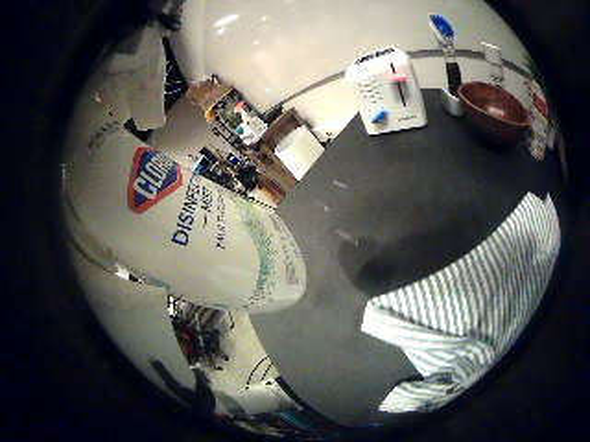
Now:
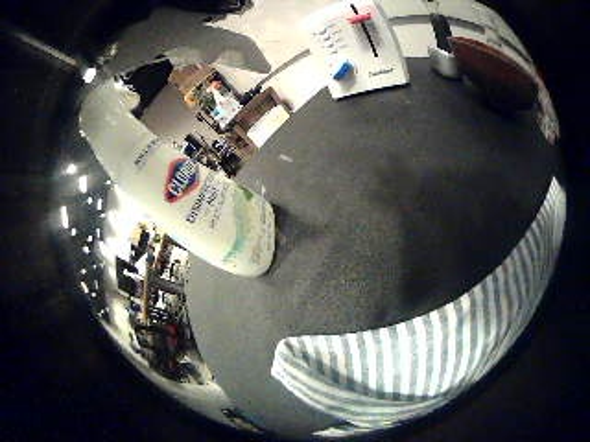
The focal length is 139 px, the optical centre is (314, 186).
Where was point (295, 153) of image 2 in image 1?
[347, 181]
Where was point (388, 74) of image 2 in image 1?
[411, 119]
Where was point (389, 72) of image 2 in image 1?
[413, 118]
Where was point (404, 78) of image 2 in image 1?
[423, 122]
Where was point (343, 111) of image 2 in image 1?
[379, 148]
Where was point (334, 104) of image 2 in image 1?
[368, 138]
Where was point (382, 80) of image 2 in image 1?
[407, 123]
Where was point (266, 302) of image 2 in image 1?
[347, 284]
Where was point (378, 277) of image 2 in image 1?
[416, 254]
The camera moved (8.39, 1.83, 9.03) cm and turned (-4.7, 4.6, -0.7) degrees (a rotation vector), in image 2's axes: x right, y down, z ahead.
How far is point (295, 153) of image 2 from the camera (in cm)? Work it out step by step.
Match in image 1: (347, 181)
Lens distortion: small
Without the rotation = (347, 181) rotated by (4.7, -4.6, 0.7) degrees = (336, 170)
Disparity in x = 336 − 295 = 41 px
Pixels from centre = 336 − 314 = 22 px
Depth = (focal length × move right − pixels from centre × move ahead) ÷ disparity = (139 × 8.39 − 22 × 9.03) ÷ 41 = (1166.21 − 198.66) ÷ 41 = 967.55 ÷ 41 = 23.6 cm
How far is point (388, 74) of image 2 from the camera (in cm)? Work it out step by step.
Match in image 1: (411, 119)
Lens distortion: too large to triangulate
Depth by eye ≈ 18.2 cm
